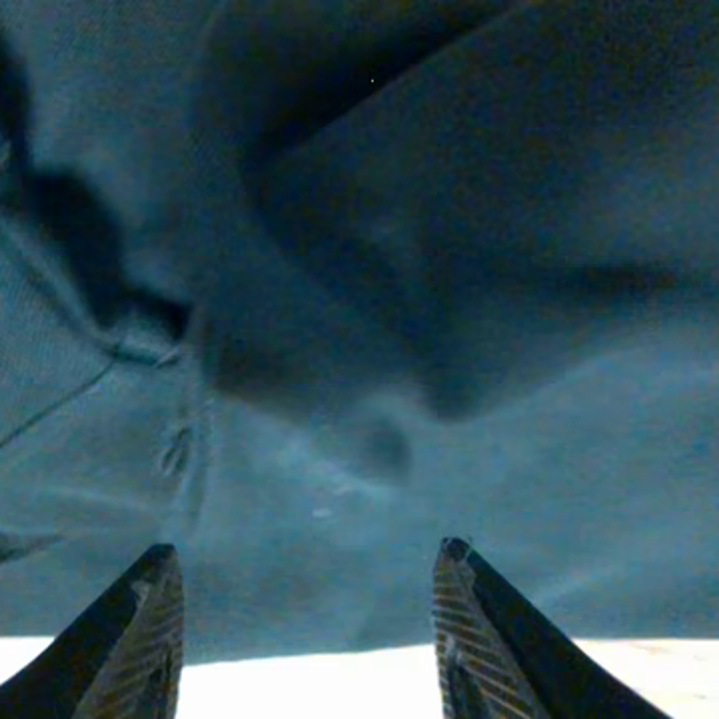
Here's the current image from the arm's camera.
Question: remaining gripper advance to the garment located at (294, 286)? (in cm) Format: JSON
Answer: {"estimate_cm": 5.9}

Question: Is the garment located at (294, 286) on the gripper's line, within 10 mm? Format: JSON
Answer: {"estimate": false}

